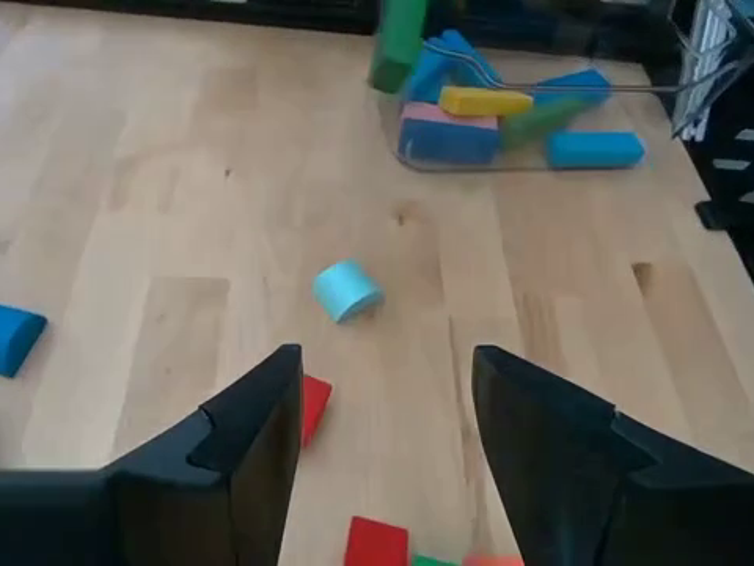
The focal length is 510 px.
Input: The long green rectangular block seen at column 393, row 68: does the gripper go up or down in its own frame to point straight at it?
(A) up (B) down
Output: A
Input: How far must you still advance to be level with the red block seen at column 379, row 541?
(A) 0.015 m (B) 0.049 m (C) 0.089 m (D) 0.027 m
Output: C
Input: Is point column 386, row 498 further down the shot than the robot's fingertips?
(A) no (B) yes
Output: B
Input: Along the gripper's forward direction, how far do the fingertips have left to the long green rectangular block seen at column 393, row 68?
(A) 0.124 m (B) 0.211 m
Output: A
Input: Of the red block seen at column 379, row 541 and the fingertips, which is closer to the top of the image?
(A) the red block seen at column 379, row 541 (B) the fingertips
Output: B
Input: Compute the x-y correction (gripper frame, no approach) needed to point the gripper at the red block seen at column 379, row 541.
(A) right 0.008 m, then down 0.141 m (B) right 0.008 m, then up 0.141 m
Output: A
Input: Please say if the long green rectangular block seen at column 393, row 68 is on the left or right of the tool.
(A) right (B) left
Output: A
